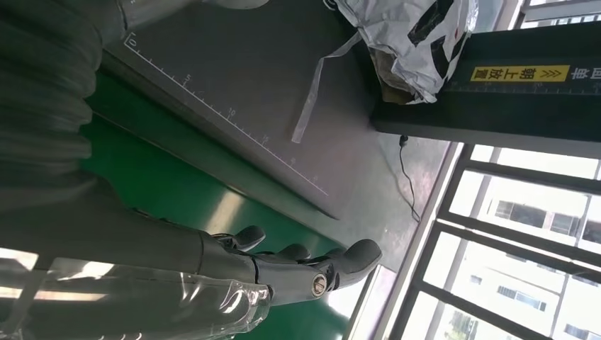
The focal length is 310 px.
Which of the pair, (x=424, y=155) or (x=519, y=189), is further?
(x=519, y=189)

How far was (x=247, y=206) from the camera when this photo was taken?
0.369 metres

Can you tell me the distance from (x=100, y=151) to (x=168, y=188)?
0.068 m

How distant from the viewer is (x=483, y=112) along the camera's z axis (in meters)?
0.360

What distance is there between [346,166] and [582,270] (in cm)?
246.0

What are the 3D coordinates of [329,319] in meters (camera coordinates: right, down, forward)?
(0.060, 0.293, 0.612)

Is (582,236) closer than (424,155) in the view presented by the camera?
No

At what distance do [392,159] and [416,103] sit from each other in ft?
0.594

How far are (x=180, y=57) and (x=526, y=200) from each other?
9.308 ft

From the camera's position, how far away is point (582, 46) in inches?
12.96

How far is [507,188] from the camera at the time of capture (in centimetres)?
246.9

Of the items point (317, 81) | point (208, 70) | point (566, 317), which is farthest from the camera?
point (566, 317)

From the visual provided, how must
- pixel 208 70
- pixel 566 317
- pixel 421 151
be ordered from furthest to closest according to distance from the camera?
pixel 566 317 > pixel 421 151 > pixel 208 70

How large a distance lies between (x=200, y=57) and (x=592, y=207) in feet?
9.379

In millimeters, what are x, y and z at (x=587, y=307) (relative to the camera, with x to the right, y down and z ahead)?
(1789, 833, 1886)

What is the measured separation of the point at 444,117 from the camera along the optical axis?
1.268ft

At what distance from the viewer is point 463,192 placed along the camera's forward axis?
2.533 metres

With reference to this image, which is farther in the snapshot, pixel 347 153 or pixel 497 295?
pixel 497 295

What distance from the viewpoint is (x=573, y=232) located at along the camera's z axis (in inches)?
83.18

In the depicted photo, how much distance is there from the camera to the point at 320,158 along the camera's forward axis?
391mm

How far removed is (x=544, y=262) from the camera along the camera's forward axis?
209.6 cm

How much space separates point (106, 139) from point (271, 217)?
0.212 meters

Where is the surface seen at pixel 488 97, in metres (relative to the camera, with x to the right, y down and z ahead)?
(0.228, -0.092, 0.365)
